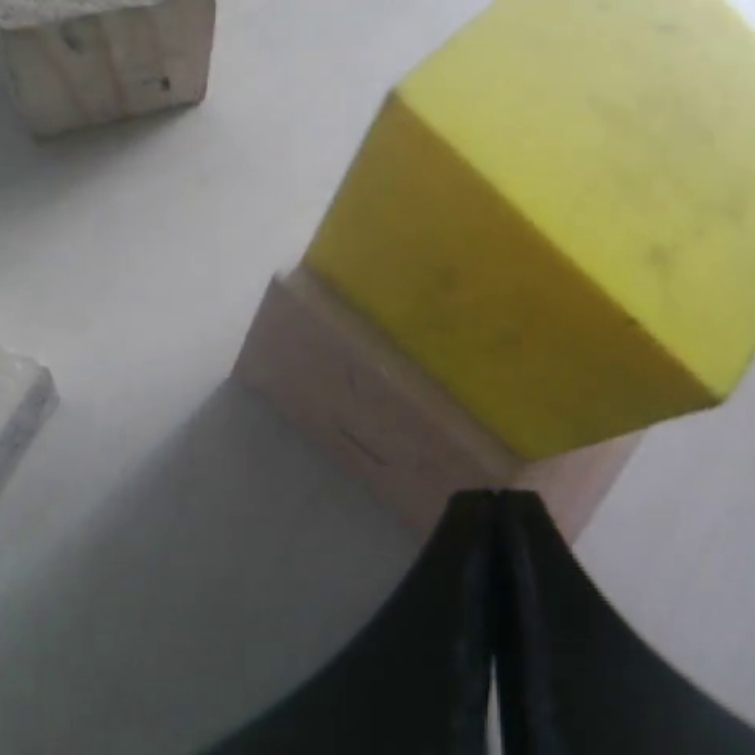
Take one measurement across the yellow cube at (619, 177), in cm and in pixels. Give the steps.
True size ≈ 7.9 cm
Endpoints: (438, 379), (750, 32)
Size in pixels = √((750 - 438)² + (379 - 32)²) = 467 px
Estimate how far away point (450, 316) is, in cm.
12.7
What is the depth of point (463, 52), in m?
0.102
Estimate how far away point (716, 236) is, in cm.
11.0
